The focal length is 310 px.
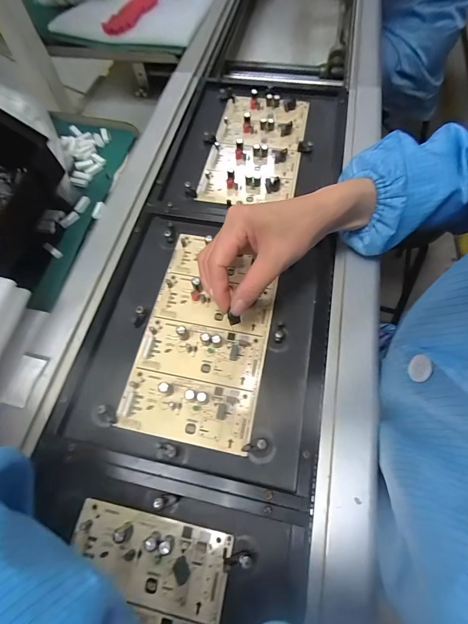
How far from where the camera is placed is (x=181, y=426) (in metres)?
0.283

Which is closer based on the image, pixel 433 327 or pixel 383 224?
pixel 433 327

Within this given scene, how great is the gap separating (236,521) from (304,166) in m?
0.431

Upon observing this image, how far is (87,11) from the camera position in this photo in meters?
0.660

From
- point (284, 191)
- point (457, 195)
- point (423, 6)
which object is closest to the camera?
point (457, 195)

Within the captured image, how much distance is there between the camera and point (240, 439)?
0.278 meters

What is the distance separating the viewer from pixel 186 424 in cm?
28.4

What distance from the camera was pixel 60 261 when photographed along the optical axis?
356mm

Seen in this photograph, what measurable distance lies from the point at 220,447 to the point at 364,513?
0.413ft

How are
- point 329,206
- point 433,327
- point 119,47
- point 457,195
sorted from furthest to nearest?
point 119,47 > point 457,195 > point 329,206 > point 433,327

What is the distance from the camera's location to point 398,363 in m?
0.252

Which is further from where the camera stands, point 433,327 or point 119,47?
point 119,47

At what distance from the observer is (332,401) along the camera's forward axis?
29.1 centimetres

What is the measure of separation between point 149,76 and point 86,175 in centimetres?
41.9

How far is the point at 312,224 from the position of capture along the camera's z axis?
0.841ft

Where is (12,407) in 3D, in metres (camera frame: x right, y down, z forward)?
(-0.205, 0.088, 0.284)

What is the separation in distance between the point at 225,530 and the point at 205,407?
0.098 meters

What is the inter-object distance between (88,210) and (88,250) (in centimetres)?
5.6

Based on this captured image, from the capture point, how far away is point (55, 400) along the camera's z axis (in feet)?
0.952

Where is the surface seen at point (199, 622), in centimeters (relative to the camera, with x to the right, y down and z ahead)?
(-2.6, 22.7, 22.5)

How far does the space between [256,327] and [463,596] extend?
0.232m

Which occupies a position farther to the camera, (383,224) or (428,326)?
(383,224)

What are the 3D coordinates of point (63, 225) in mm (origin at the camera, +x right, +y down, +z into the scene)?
(-207, -105, 373)
